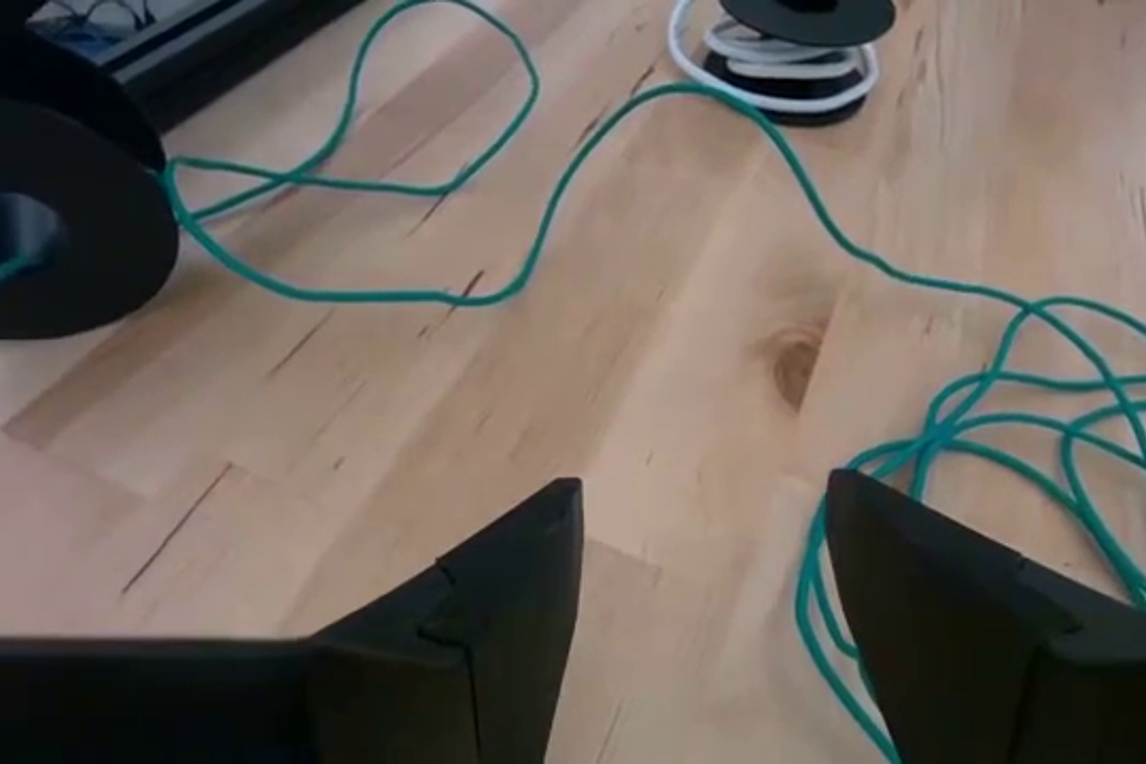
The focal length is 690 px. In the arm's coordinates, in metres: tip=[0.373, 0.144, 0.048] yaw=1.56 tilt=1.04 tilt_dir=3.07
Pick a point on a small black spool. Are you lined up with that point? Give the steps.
Small black spool: at (60, 147)
Spot straight below the gripper: (669, 625)
Offset right in the picture ~ -0.137 m
Offset up in the picture ~ 0.078 m
Picture right, in the arm's axes = (cos(yaw), sin(yaw)) = (cos(1.56), sin(1.56)) = (0.011, 1.000)
Picture up, in the arm's axes = (-sin(yaw), cos(yaw)) = (-1.000, 0.011)
Move = offset right * picture right + offset up * picture up = -0.137 * (0.011, 1.000) + 0.078 * (-1.000, 0.011) = (-0.080, -0.136) m
Goal = tip + move = (0.373, 0.144) + (-0.080, -0.136) = (0.293, 0.008) m
Length of the move = sqrt((-0.080)**2 + (-0.136)**2) = 0.158 m
Lined up (within 0.02 m)? 0.158 >= 0.02, so no
